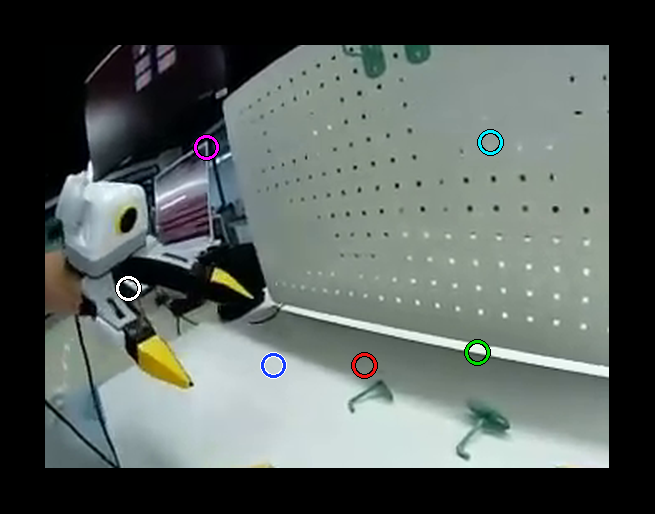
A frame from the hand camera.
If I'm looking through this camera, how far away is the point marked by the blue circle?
426 mm
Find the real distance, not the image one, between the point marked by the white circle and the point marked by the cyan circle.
329 mm
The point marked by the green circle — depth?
329 mm
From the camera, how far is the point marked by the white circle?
277 mm
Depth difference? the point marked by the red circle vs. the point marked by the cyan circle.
116 mm
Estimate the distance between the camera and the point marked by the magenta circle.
796 mm
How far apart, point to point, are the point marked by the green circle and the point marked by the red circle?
124 mm
